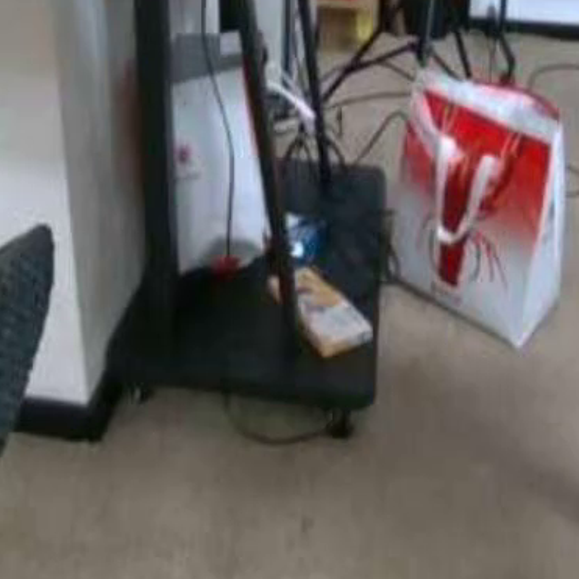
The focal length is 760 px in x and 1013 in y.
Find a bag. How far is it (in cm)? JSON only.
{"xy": [479, 202], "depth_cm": 137.1}
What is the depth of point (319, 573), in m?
0.983
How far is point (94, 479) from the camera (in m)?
1.099
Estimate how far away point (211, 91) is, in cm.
119.6
